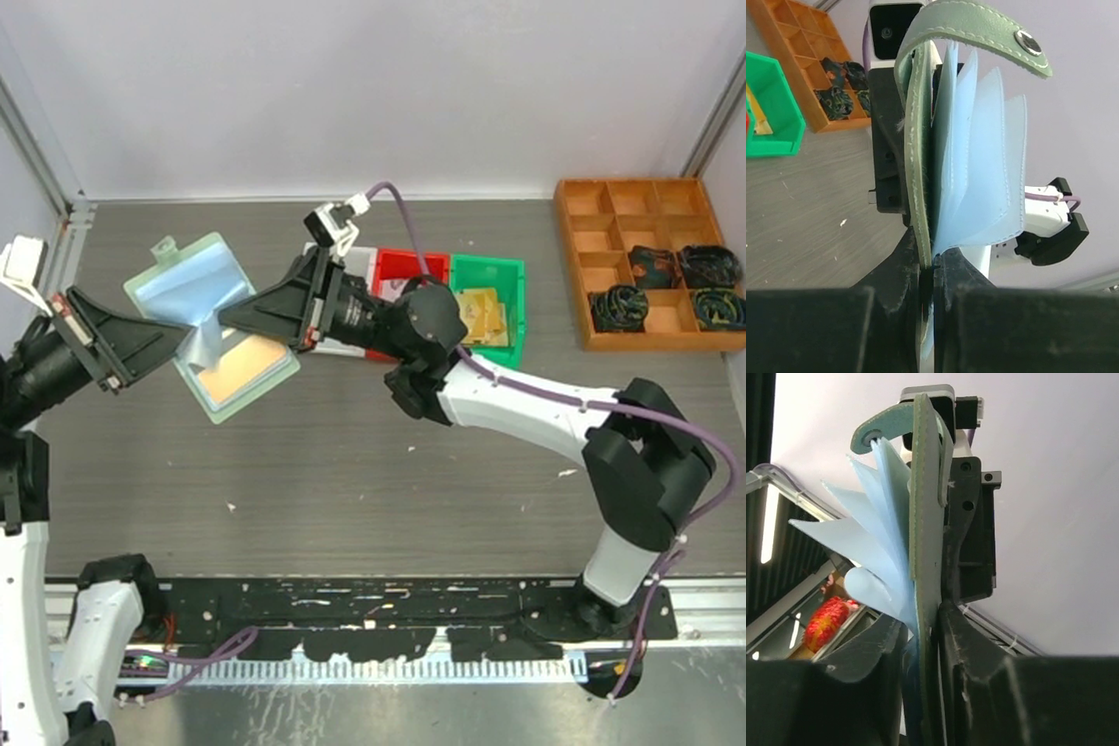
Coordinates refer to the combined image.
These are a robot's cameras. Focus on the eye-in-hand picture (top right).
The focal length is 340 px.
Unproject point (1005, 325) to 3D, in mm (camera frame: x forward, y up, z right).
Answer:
(31, -13, 7)

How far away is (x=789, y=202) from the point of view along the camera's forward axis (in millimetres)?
622

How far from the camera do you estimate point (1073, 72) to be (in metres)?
0.804

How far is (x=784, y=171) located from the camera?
2.113 ft

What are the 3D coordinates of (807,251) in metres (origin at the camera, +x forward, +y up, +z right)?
(0.609, -0.119, -0.228)

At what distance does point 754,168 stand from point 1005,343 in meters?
0.644

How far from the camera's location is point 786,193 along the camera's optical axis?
2.055 ft

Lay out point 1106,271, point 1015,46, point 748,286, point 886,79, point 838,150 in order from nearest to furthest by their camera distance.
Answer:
point 1015,46 → point 886,79 → point 748,286 → point 838,150 → point 1106,271

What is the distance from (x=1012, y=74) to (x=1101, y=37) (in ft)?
0.694

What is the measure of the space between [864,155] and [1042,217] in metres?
0.583

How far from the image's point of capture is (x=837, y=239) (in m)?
0.688

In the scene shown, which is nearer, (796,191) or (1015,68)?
(796,191)

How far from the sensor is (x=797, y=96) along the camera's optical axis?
758 mm

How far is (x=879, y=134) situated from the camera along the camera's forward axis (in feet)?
0.754

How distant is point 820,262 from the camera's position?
2.054 ft

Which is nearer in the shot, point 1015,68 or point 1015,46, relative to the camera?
point 1015,46

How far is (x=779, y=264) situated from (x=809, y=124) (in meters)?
0.349
